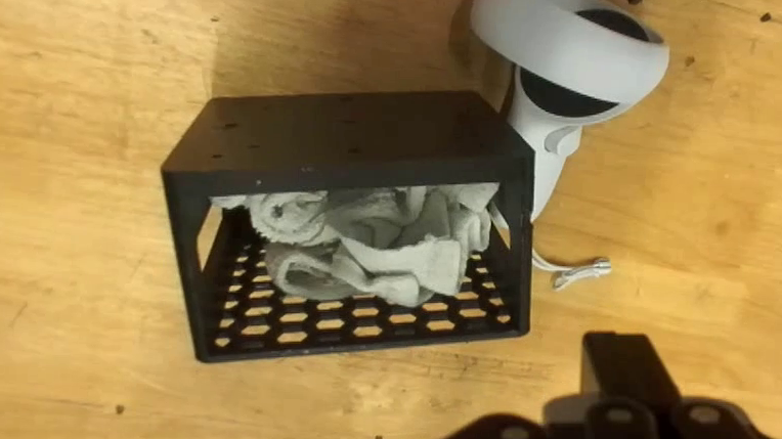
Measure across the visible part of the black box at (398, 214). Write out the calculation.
Actual size ≈ 13.0 cm
Edge pixels: (172, 233), (532, 204)
Apparent size = √((532 − 172)² + (233 − 204)²) = 361 px
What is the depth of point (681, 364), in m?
0.501
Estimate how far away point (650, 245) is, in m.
0.458
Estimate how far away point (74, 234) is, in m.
0.390
